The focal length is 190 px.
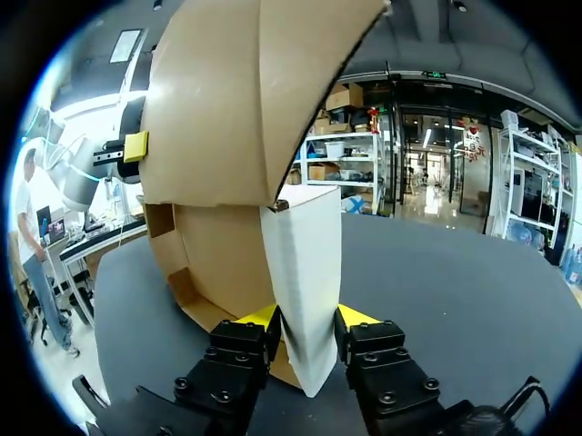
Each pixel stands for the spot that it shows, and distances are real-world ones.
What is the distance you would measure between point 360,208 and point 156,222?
2.509m

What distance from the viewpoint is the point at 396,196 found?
2837mm

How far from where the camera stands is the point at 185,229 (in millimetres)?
189

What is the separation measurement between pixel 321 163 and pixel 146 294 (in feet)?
9.899

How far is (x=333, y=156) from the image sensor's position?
267.3 cm

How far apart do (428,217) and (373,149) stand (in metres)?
1.869

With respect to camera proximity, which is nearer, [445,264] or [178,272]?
[178,272]

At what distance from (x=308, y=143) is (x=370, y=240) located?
9.599ft

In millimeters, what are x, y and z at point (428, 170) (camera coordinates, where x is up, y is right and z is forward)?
(1752, 3456, 4329)

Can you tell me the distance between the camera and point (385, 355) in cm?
6.2

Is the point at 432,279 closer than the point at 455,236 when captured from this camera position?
Yes

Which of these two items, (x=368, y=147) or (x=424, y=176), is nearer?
(x=368, y=147)

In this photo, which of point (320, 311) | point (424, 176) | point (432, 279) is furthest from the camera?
point (424, 176)

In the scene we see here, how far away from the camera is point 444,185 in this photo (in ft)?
13.296

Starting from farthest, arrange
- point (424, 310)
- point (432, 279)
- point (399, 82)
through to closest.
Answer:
point (399, 82) → point (432, 279) → point (424, 310)

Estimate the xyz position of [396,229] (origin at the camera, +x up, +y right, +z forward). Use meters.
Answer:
(0.009, 0.239, 0.457)

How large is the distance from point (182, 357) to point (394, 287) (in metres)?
0.265

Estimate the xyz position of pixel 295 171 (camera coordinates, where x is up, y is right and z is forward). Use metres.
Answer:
(1.040, -0.165, 3.104)

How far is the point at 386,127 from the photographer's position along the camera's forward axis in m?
2.320

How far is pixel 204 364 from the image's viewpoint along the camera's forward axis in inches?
2.11

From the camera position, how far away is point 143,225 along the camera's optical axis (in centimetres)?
91.5

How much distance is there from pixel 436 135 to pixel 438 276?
5.180 meters

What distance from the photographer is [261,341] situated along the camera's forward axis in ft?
0.231
